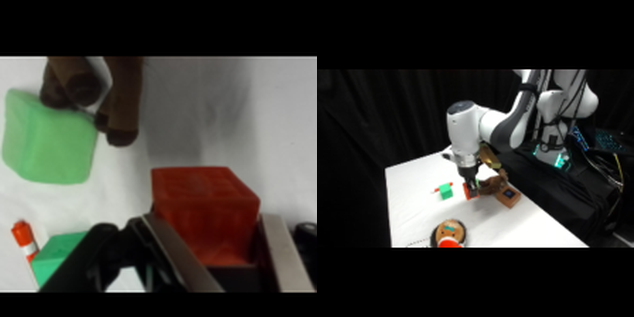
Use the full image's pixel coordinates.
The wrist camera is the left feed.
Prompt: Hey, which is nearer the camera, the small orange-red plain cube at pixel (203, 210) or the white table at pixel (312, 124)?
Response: The closer one is the small orange-red plain cube.

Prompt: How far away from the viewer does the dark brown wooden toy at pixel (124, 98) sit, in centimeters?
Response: Around 18.9 cm.

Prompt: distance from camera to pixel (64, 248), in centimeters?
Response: That's 24.1 cm.

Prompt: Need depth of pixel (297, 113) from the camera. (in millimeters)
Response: Estimated at 241 mm.

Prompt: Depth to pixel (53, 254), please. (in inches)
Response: Looks like 9.2 in.

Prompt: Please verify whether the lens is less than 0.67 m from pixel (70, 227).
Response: yes

